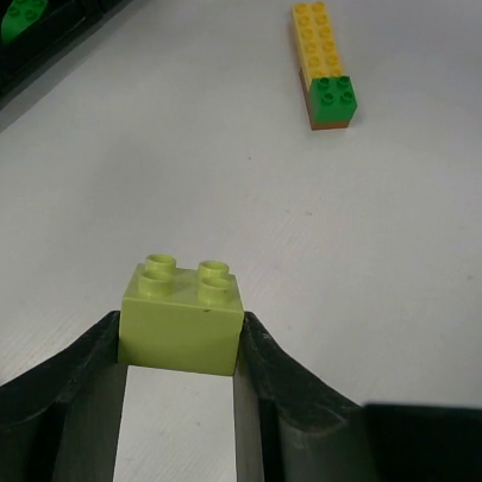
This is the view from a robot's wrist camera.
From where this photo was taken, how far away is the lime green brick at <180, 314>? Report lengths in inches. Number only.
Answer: 4.6
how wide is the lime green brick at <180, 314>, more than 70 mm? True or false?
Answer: False.
